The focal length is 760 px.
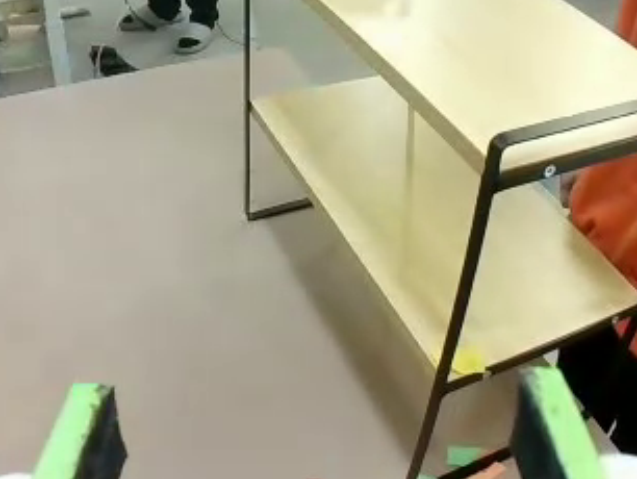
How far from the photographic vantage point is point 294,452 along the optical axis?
2.110 feet

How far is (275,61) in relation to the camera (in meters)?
1.15

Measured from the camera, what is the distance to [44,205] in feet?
2.99

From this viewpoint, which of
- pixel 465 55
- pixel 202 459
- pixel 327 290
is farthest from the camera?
pixel 327 290

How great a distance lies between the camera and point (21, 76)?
265.3 centimetres

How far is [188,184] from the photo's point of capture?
93.4 cm

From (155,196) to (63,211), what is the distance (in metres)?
0.12

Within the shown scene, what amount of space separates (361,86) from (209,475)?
420mm

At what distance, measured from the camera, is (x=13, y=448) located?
2.120ft

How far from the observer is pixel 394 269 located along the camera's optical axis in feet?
1.90

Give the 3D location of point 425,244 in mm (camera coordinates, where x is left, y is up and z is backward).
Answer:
(-85, -5, -601)

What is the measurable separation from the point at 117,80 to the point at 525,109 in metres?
0.85

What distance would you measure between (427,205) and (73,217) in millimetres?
466

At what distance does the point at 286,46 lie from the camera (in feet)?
3.92

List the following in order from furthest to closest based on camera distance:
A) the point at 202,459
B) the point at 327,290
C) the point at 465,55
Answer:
1. the point at 327,290
2. the point at 202,459
3. the point at 465,55

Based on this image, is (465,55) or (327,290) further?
(327,290)

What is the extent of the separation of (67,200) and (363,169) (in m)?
0.43

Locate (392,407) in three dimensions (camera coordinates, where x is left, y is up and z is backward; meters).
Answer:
(-0.068, -0.152, -0.678)

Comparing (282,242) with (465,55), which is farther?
(282,242)

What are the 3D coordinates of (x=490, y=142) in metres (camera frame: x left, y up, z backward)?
(-0.091, 0.049, -0.390)

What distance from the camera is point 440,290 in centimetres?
56.2

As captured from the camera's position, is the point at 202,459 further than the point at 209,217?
No

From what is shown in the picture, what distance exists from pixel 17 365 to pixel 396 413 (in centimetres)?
37.5
